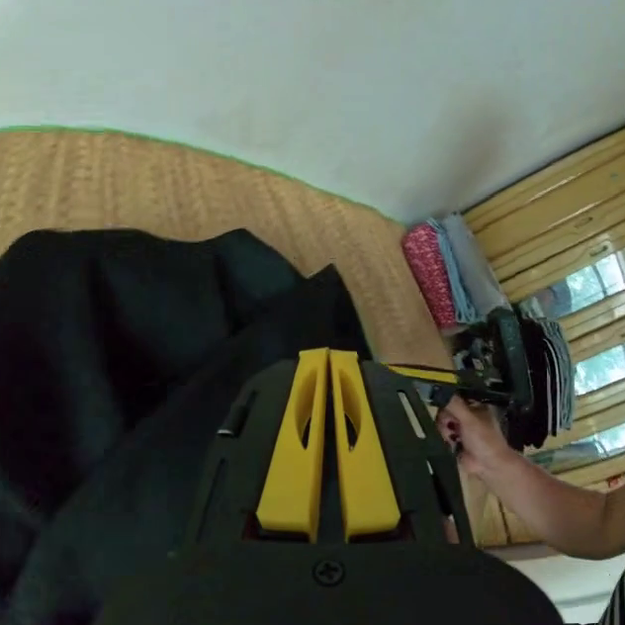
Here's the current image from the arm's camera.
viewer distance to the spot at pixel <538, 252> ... 1.053 meters.
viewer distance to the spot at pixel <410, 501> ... 0.056 meters.
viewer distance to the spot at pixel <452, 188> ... 1.057 meters.
